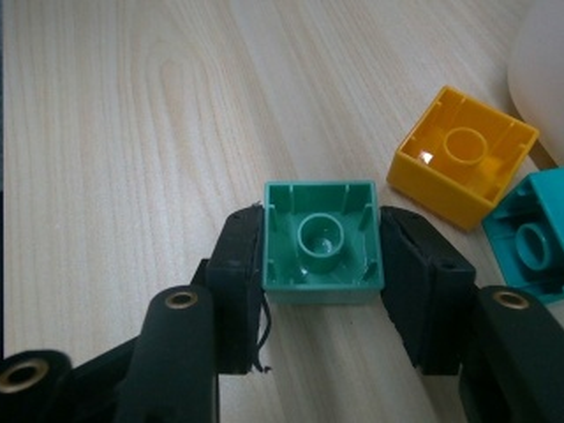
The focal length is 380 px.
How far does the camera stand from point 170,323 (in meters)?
0.062

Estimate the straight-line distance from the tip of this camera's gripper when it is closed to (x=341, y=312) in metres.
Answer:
0.026

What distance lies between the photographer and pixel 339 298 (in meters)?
0.098

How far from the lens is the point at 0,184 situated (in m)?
0.889

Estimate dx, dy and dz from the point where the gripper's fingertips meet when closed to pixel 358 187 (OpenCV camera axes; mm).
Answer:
(8, -12, -18)

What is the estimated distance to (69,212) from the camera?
13.9 cm

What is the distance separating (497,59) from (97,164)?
0.539 ft

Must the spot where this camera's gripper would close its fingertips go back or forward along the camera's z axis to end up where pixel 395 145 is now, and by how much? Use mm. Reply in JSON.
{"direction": "forward", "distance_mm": 28}

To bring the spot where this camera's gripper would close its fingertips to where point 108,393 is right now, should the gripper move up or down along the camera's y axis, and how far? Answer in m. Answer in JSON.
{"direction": "down", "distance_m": 0.022}

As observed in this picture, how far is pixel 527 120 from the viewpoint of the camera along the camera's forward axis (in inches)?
4.99

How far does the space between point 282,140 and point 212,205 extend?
0.036 m

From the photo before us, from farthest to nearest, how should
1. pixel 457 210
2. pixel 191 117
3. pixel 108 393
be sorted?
pixel 191 117 → pixel 457 210 → pixel 108 393

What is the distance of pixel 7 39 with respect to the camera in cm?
17.8

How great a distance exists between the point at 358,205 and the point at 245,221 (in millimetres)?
31

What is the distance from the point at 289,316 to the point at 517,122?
0.090 m

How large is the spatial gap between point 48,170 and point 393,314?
13.5cm

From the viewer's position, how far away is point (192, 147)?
0.147m

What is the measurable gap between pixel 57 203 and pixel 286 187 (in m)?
0.094

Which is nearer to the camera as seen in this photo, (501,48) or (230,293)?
(230,293)

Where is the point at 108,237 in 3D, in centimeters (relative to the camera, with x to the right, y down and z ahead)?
(-6.0, 0.9, 13.4)

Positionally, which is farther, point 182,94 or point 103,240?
point 182,94

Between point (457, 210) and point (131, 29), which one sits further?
point (131, 29)

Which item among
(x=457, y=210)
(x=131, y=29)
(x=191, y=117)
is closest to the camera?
(x=457, y=210)

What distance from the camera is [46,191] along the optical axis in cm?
14.3

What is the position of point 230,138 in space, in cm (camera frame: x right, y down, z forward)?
(-2.0, -2.8, 14.7)

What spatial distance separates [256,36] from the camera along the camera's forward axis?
168mm

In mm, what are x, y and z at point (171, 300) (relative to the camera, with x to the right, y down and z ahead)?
(-19, 16, 68)
